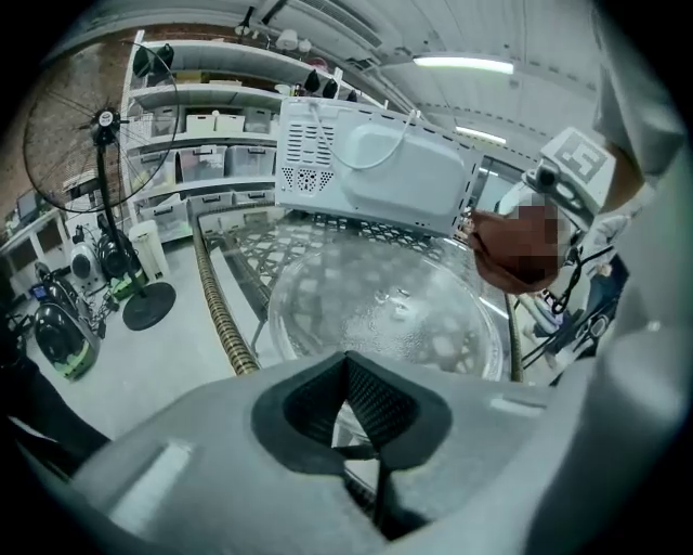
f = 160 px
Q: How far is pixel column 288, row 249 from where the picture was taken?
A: 260 mm
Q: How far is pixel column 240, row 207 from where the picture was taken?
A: 370 mm
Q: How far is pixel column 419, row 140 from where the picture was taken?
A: 250 mm
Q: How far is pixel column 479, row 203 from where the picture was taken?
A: 3695 mm
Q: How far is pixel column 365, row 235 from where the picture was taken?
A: 365 mm
